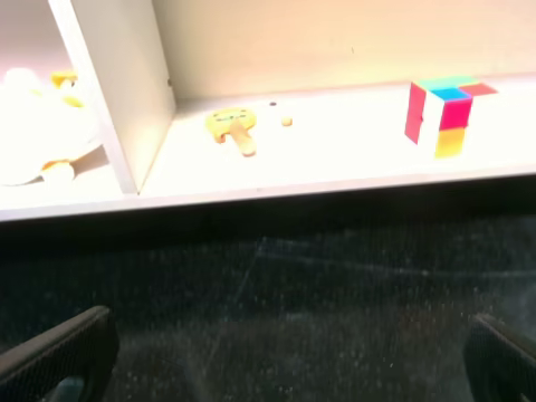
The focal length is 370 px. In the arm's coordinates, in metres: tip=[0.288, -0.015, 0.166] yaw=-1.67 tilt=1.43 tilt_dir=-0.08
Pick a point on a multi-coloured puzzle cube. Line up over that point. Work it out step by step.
Multi-coloured puzzle cube: pixel (442, 96)
Where the gripper would land: below the picture
Error right in the picture ≈ 0.106 m
Error up in the picture ≈ 0.208 m
Picture right, in the arm's axes = (cos(yaw), sin(yaw)) = (cos(-1.67), sin(-1.67)) = (-0.099, -0.995)
Picture up, in the arm's axes = (-sin(yaw), cos(yaw)) = (0.995, -0.099)
Move = error right × picture right + error up × picture up = 0.106 × (-0.099, -0.995) + 0.208 × (0.995, -0.099) = (0.196, -0.126) m
Goal = tip + move = (0.288, -0.015) + (0.196, -0.126) = (0.484, -0.141) m
Distance to move = √(0.196² + (-0.126)²) = 0.233 m
Lined up to begin with (within 0.02 m)? 0.233 ≥ 0.02, so no
